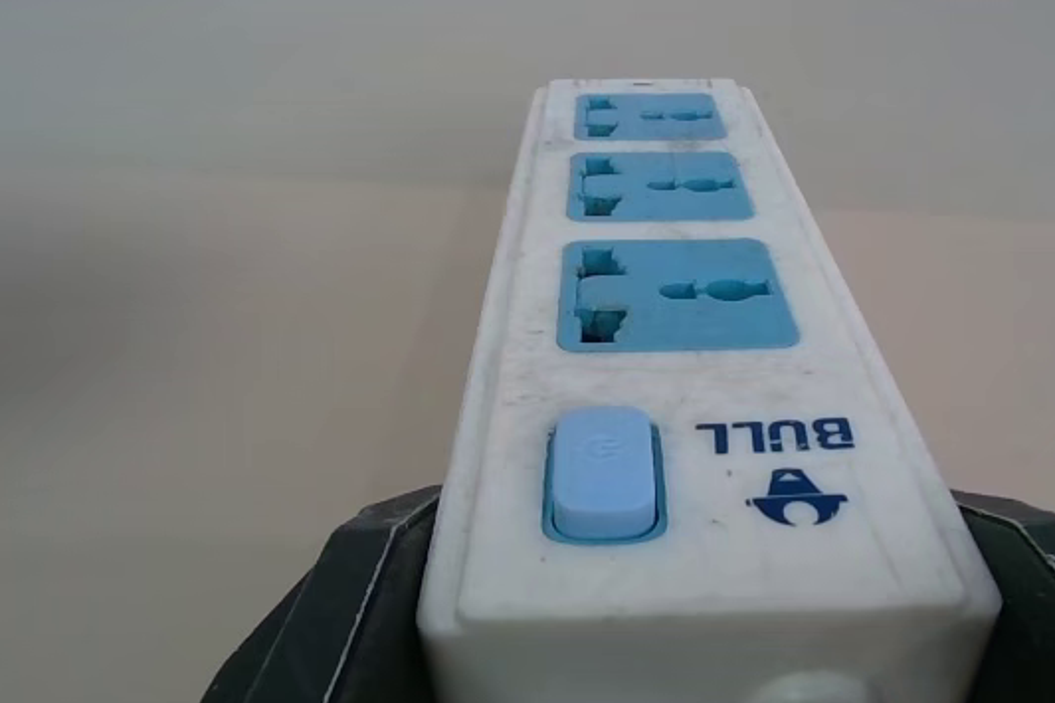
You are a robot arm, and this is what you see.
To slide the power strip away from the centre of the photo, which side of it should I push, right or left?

left

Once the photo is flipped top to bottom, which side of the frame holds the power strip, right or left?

right

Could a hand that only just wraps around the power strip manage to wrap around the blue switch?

yes

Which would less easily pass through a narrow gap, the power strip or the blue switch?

the power strip

